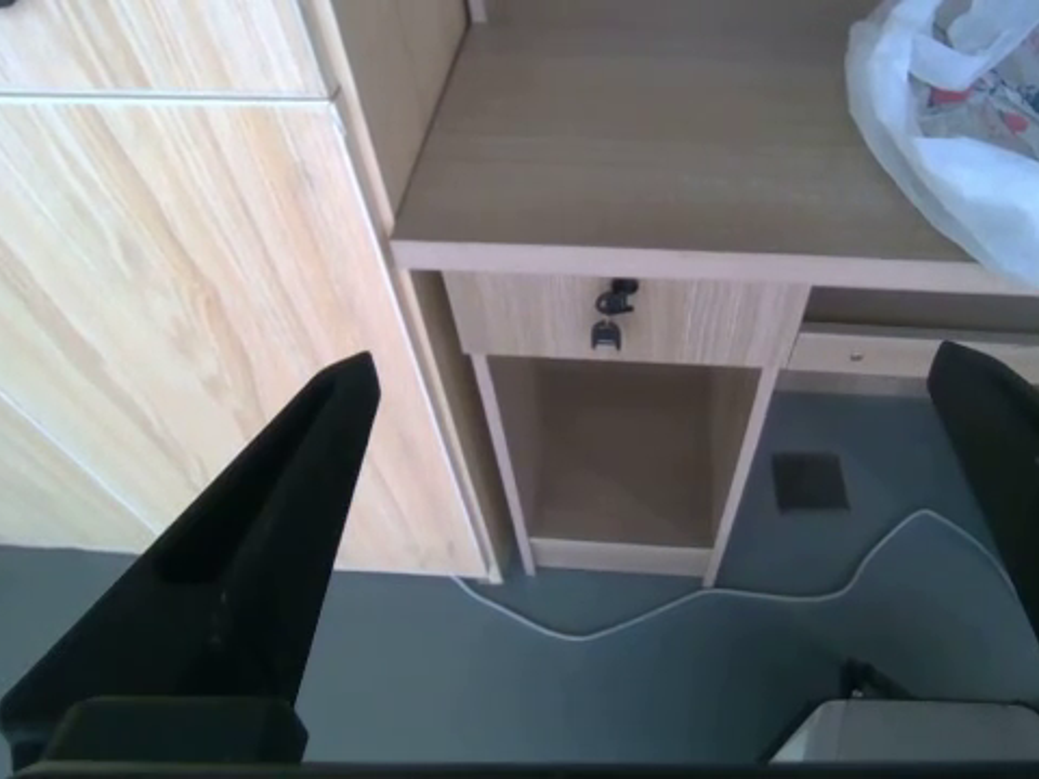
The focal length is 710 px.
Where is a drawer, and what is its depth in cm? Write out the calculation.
Location: (702, 323)
Edges: (456, 312), (797, 326)
Span in the image = √((797 - 456)² + (326 - 312)²) = 341 px
Physical span ≈ 29.3 cm
Distance = focal length × physical span / span in the image = 710 × 29.3 / 341 = 61.0 cm
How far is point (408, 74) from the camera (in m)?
0.556
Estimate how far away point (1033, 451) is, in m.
0.103
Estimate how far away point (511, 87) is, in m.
0.655
